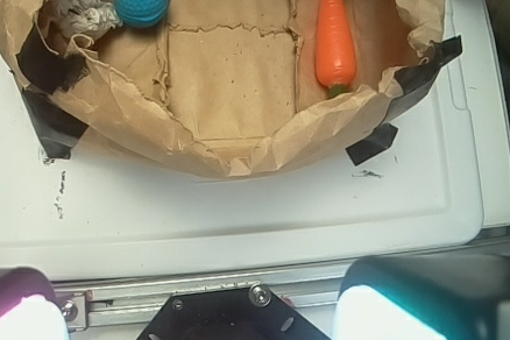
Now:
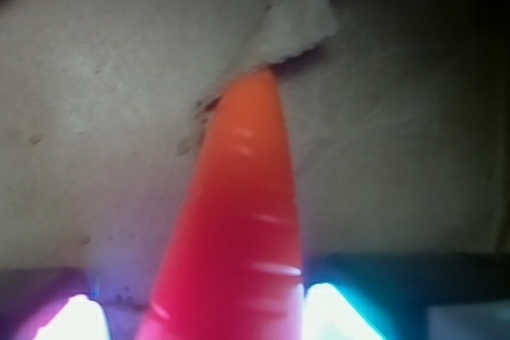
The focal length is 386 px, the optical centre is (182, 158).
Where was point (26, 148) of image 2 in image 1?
[248, 0]
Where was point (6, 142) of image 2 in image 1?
out of view
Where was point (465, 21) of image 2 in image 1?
out of view
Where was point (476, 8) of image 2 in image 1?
out of view
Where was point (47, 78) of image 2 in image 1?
out of view
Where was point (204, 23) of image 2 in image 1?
out of view
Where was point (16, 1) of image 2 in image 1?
out of view
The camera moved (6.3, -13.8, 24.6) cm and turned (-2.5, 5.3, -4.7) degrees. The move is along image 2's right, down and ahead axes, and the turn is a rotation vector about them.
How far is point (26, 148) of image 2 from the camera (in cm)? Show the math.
Match in image 1: (248, 0)
Lens distortion: small
Without the rotation = (248, 0) rotated by (2.5, -5.3, 4.7) degrees = (226, -13)
Shift in x = 226 - 26 = 200 px
Pixels from centre = 226 - 182 = 44 px
Depth = (focal length * move right - pixels from centre * move ahead) / shift = (386 * 6.3 - 44 * 24.6) / 200 = (2431.8 - 1082.4) / 200 = 1349.4 / 200 = 6.7 cm
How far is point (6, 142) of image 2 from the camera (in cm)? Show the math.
Match in image 1: out of view, so can't triangulate
Depth by eye ≈ 6.3 cm
